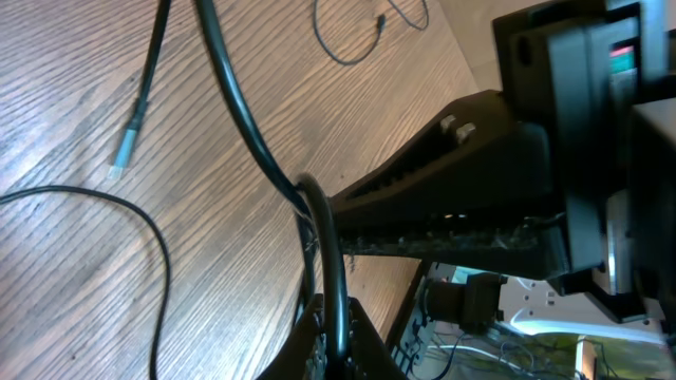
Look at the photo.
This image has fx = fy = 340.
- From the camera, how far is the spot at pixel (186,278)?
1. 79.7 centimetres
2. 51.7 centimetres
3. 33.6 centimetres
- 3
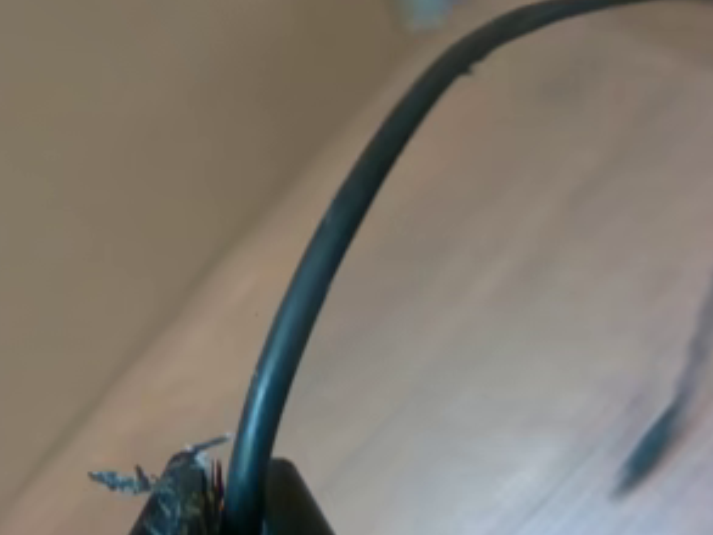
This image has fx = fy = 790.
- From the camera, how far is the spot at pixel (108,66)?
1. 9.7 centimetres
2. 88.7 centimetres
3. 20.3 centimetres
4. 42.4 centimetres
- 4
